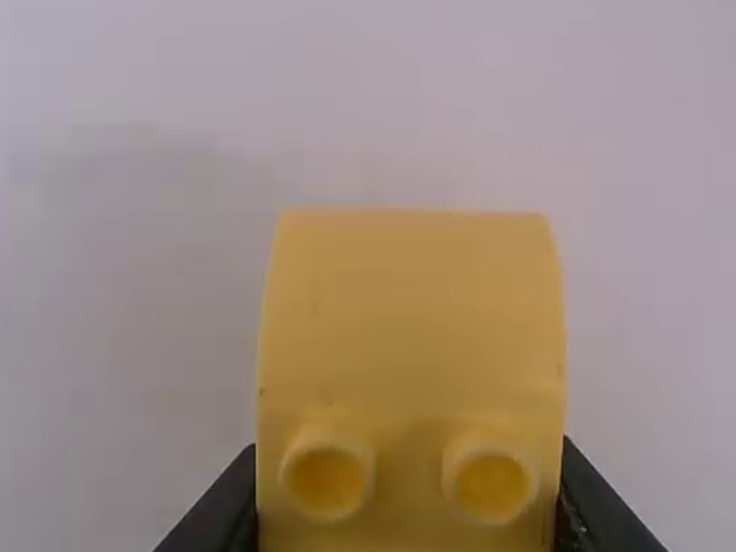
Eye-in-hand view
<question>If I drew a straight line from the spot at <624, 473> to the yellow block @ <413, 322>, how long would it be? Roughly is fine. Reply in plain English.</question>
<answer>~0.09 metres</answer>
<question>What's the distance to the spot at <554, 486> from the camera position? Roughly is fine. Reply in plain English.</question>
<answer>It's roughly 0.08 metres from the lens.</answer>
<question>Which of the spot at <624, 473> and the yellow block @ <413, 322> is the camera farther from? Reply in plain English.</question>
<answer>That's the spot at <624, 473>.</answer>
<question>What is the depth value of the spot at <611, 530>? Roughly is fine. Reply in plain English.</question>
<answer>About 0.07 metres.</answer>
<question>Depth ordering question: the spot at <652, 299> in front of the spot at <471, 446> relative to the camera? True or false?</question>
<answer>false</answer>
